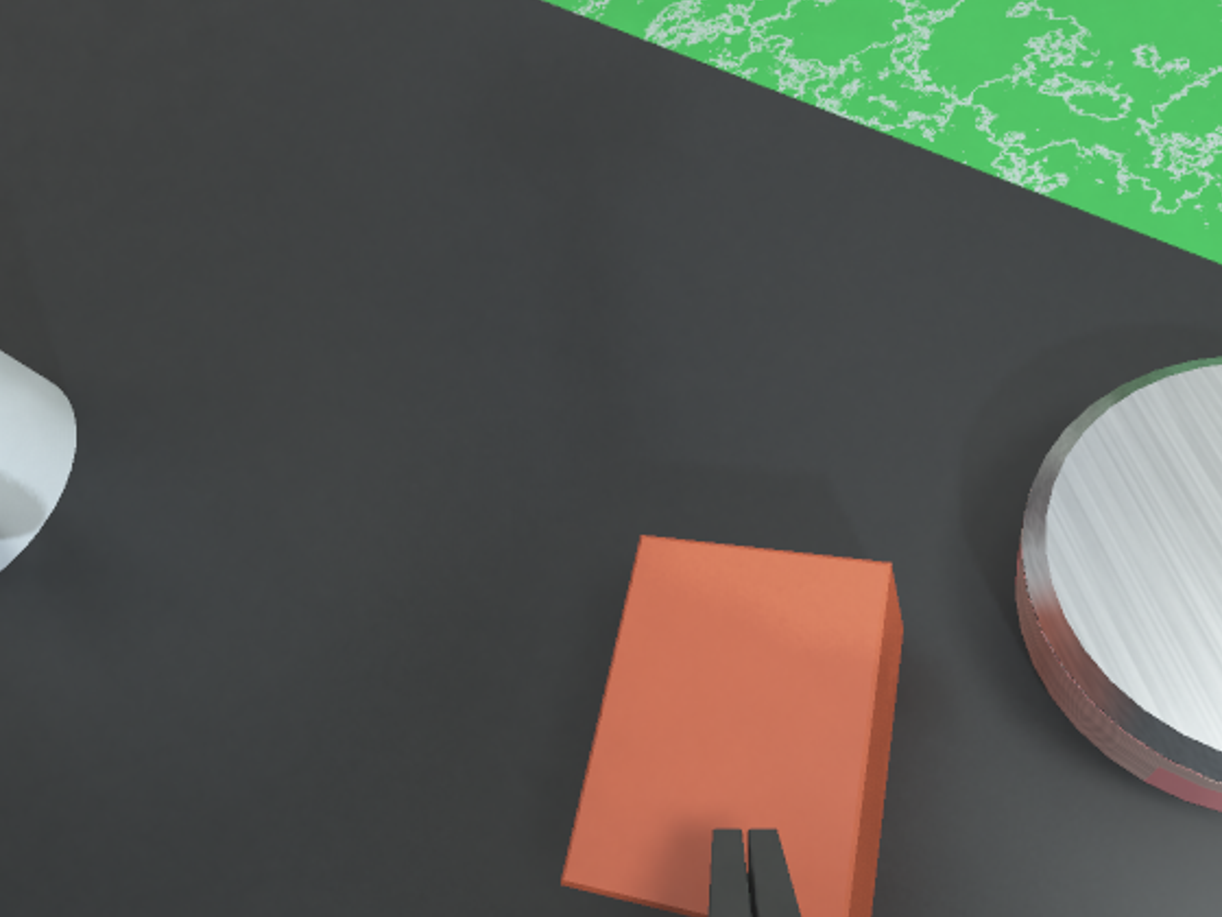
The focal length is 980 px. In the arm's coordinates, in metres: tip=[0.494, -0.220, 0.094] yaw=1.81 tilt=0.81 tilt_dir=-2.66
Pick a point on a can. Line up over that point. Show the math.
Can: pixel (1205, 584)
Going straight down, the gripper lands at: (766, 870)
Error right in the image: about 0.081 m
Error up in the image: about 0.046 m
Image right, in the arm's axes = (cos(yaw), sin(yaw)) = (cos(1.81), sin(1.81)) = (-0.237, 0.972)
Image up, in the arm's axes = (-sin(yaw), cos(yaw)) = (-0.972, -0.237)
Move = error right * image right + error up * image up = 0.081 * (-0.237, 0.972) + 0.046 * (-0.972, -0.237) = (-0.064, 0.068) m
Target = tip + move = (0.494, -0.220) + (-0.064, 0.068) = (0.430, -0.152) m
Length of the move = sqrt((-0.064)^2 + 0.068^2) = 0.093 m
Lined up already (within 0.02 m)? 0.093 >= 0.02, so no
